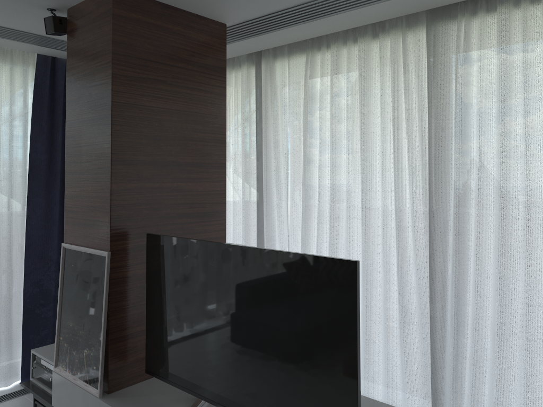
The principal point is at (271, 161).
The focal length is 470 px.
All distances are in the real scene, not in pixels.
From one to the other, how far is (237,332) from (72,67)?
1.73 meters

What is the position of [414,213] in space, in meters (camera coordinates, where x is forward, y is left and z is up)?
(2.85, -0.87, -0.32)

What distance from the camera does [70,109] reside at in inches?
104

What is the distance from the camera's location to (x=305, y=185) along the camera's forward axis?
132 inches

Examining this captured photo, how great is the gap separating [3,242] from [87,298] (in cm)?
154

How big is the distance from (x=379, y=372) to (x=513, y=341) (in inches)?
35.4

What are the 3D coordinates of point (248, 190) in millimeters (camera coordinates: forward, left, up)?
(3789, 182, -233)

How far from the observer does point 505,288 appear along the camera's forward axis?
2.48 meters

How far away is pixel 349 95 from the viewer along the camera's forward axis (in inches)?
126

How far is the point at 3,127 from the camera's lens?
3.57 m

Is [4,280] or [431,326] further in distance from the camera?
[4,280]

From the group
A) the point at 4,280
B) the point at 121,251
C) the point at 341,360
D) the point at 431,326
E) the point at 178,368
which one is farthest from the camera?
the point at 4,280

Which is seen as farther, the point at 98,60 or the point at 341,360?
the point at 98,60

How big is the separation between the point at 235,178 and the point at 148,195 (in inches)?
56.3

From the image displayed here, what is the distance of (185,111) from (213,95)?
253 millimetres

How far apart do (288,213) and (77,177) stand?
155cm

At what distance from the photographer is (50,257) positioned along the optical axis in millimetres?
3724

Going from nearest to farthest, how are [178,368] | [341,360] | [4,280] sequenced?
[341,360]
[178,368]
[4,280]

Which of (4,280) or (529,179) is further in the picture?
(4,280)

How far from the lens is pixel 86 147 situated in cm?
252

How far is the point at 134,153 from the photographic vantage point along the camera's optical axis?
8.06 feet

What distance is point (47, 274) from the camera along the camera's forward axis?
12.2 ft

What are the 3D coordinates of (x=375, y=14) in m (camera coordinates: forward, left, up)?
(2.81, -0.63, 0.88)
